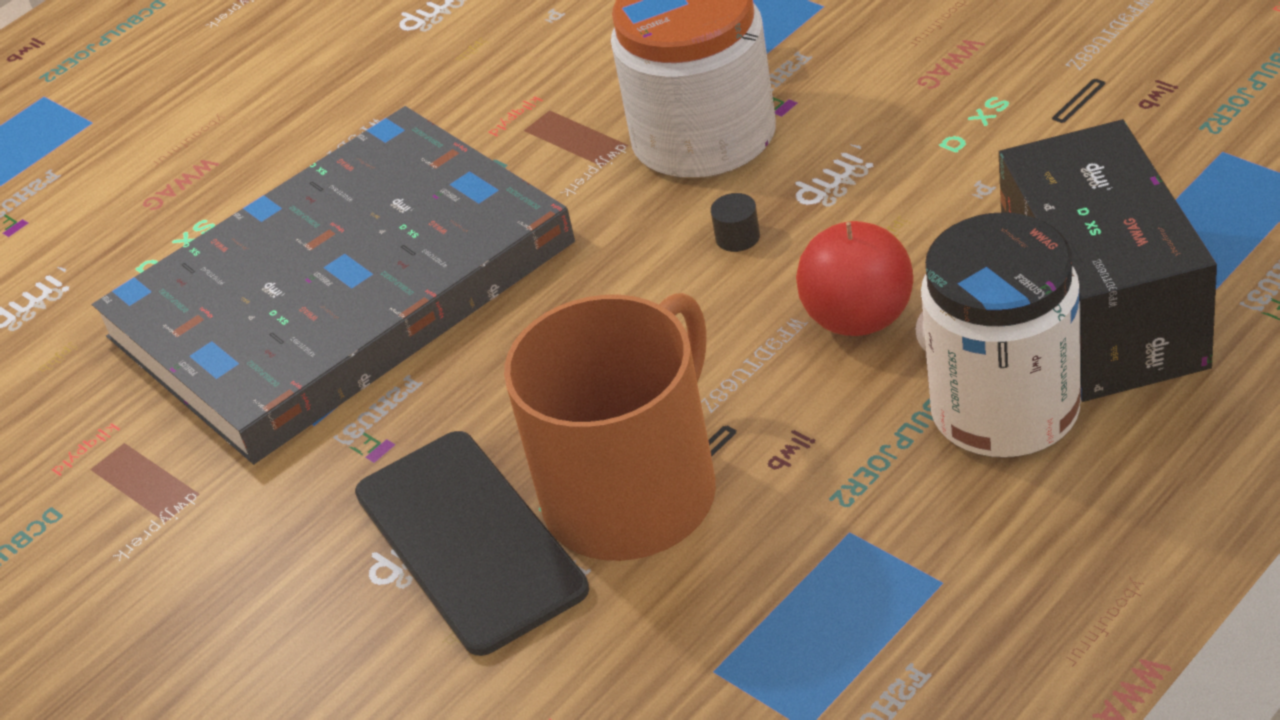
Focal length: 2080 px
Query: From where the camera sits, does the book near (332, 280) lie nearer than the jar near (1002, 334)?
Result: no
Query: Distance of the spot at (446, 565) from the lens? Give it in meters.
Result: 1.043m
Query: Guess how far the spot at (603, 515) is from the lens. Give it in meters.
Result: 1.015m
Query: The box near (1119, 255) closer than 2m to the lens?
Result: yes
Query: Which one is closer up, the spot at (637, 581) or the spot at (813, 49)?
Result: the spot at (637, 581)
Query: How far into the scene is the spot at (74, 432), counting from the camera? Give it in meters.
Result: 1.169m
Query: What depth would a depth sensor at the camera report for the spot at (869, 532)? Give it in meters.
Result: 1.026m
